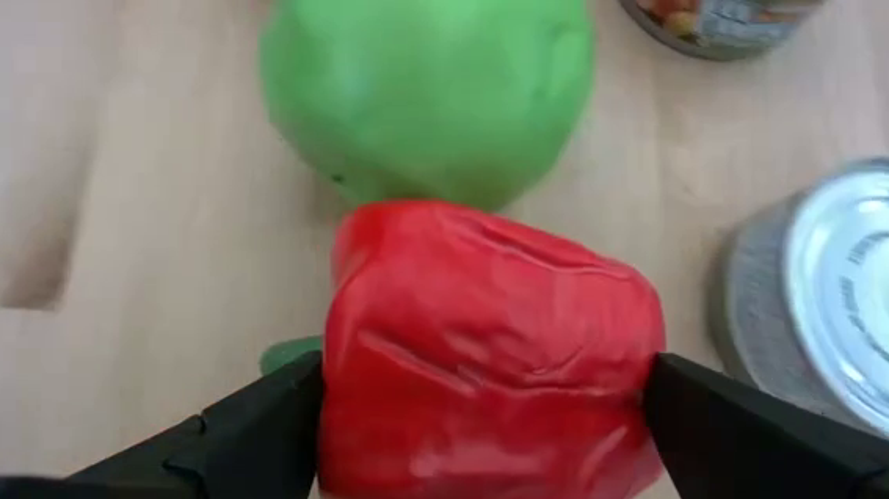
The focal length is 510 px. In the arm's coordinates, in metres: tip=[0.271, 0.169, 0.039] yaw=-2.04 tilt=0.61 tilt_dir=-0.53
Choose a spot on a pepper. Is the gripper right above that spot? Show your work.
Pepper: at (489, 371)
Going straight down, the gripper lands at: (484, 373)
Gap right in the picture ≈ -0.001 m
Gap up in the picture ≈ -0.002 m
Picture right, in the arm's axes = (cos(yaw), sin(yaw)) = (cos(-2.04), sin(-2.04)) = (-0.452, -0.892)
Picture up, in the arm's axes = (-sin(yaw), cos(yaw)) = (0.892, -0.452)
Move = gap right × picture right + gap up × picture up = -0.001 × (-0.452, -0.892) + (-0.002) × (0.892, -0.452) = (-0.001, 0.002) m
Goal = tip + move = (0.271, 0.169) + (-0.001, 0.002) = (0.270, 0.171) m
Length of the move = √((-0.001)² + 0.002²) = 0.002 m
Lined up (within 0.02 m)? 0.002 < 0.02, so yes
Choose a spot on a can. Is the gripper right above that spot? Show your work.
Can: at (849, 306)
Going straight down, the gripper lands at: (484, 373)
Gap right in the picture ≈ 0.101 m
Gap up in the picture ≈ 0.020 m
Picture right, in the arm's axes = (cos(yaw), sin(yaw)) = (cos(-2.04), sin(-2.04)) = (-0.452, -0.892)
Picture up, in the arm's axes = (-sin(yaw), cos(yaw)) = (0.892, -0.452)
Move = gap right × picture right + gap up × picture up = 0.101 × (-0.452, -0.892) + 0.020 × (0.892, -0.452) = (-0.028, -0.099) m
Goal = tip + move = (0.271, 0.169) + (-0.028, -0.099) = (0.243, 0.070) m
Length of the move = √((-0.028)² + (-0.099)²) = 0.103 m
Lined up (within 0.02 m)? 0.103 ≥ 0.02, so no
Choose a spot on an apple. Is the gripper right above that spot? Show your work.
Apple: at (425, 94)
Going straight down, the gripper lands at: (484, 373)
Gap right in the picture ≈ -0.013 m
Gap up in the picture ≈ 0.056 m
Picture right, in the arm's axes = (cos(yaw), sin(yaw)) = (cos(-2.04), sin(-2.04)) = (-0.452, -0.892)
Picture up, in the arm's axes = (-sin(yaw), cos(yaw)) = (0.892, -0.452)
Move = gap right × picture right + gap up × picture up = -0.013 × (-0.452, -0.892) + 0.056 × (0.892, -0.452) = (0.056, -0.014) m
Goal = tip + move = (0.271, 0.169) + (0.056, -0.014) = (0.327, 0.155) m
Length of the move = √(0.056² + (-0.014)²) = 0.058 m
Lined up (within 0.02 m)? 0.058 ≥ 0.02, so no
